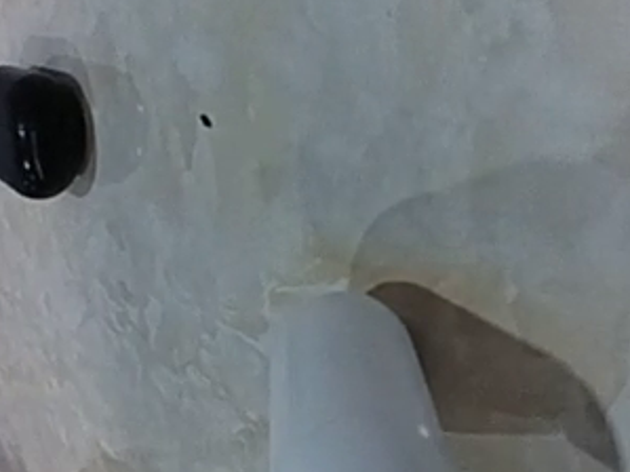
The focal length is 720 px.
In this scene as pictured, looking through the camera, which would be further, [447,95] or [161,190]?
[161,190]

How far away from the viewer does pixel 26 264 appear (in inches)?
11.26

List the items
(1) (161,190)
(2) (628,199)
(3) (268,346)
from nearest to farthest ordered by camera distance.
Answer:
1. (2) (628,199)
2. (3) (268,346)
3. (1) (161,190)

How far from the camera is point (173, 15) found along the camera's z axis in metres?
0.164

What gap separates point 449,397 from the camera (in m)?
0.127

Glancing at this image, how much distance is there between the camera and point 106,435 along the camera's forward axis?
0.262 meters

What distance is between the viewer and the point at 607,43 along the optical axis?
90mm

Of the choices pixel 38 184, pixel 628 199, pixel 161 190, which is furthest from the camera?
pixel 38 184

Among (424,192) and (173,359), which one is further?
(173,359)

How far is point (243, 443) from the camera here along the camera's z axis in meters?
0.185

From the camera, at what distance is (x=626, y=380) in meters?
0.099

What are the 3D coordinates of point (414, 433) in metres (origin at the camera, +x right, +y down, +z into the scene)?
(0.013, 0.027, 0.095)

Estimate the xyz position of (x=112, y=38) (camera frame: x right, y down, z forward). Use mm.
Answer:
(-57, -54, 189)

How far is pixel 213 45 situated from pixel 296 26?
28mm

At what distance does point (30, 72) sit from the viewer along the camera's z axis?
211mm

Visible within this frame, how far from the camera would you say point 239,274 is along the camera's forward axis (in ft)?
0.547

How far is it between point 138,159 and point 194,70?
3.9 cm

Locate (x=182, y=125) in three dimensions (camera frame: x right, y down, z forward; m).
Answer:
(-0.032, -0.027, 0.171)

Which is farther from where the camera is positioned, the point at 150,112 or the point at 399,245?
the point at 150,112

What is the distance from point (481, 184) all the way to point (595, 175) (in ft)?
0.067

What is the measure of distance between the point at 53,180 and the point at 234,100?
0.286 ft

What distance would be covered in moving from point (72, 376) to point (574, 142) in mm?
231

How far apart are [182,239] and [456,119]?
0.093 meters
